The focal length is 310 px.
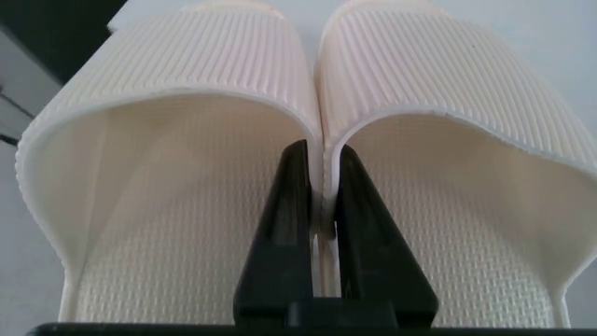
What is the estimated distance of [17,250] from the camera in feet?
3.553

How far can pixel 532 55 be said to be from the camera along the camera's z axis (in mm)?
367
